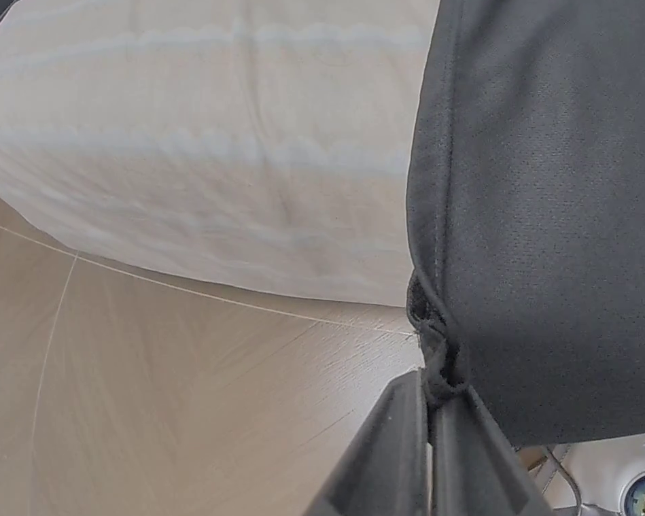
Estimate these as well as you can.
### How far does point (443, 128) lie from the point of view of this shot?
14.0 centimetres from the camera.

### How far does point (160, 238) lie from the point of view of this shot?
33.8 centimetres from the camera.

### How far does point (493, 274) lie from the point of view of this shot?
12.6 centimetres from the camera.

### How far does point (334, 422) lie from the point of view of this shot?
52.3 centimetres from the camera.

